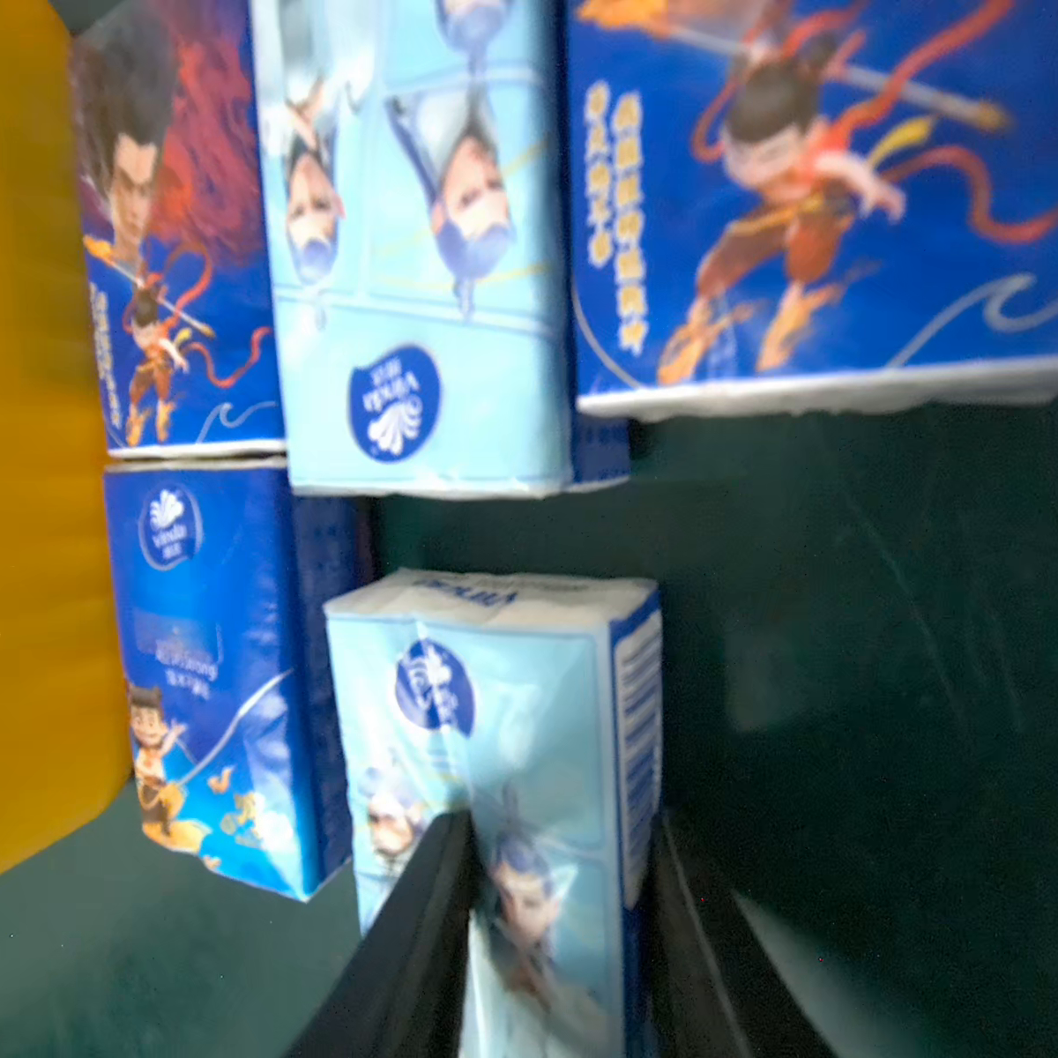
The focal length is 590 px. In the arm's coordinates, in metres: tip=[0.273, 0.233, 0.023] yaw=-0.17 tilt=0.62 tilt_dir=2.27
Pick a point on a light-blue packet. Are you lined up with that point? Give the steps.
Light-blue packet: pixel (504, 696)
Going straight down, the gripper lands at: (538, 861)
Offset right in the picture: about 0.000 m
Offset up in the picture: about 0.028 m
Picture right, in the arm's axes = (cos(yaw), sin(yaw)) = (cos(-0.17), sin(-0.17)) = (0.986, -0.169)
Picture up, in the arm's axes = (-sin(yaw), cos(yaw)) = (0.169, 0.986)
Move = offset right * picture right + offset up * picture up = 0.000 * (0.986, -0.169) + 0.028 * (0.169, 0.986) = (0.005, 0.028) m
Target = tip + move = (0.273, 0.233) + (0.005, 0.028) = (0.278, 0.261) m
Distance to move = sqrt(0.005^2 + 0.028^2) = 0.028 m
Lined up (within 0.02 m)? 0.028 >= 0.02, so no
